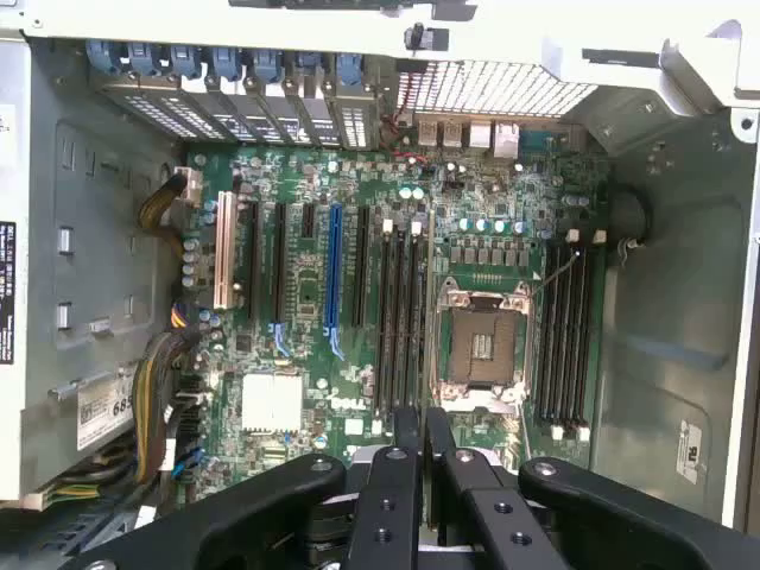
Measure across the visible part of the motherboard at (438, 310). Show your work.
Actual size ≈ 30.3 cm
Endpoints: (197, 321), (600, 303)
Apparent size = √((600 − 197)² + (321 − 303)²) = 403 px
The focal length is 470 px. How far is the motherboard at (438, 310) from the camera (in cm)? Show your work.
Distance = focal length × actual size ÷ apparent size = 470 × 30.3 ÷ 403 = 35.3 cm
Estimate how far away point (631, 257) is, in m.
0.325
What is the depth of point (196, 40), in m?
0.197
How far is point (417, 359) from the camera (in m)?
0.352
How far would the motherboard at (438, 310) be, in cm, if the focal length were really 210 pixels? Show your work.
Distance = focal length × actual size ÷ apparent size = 210 × 30.3 ÷ 403 = 15.8 cm
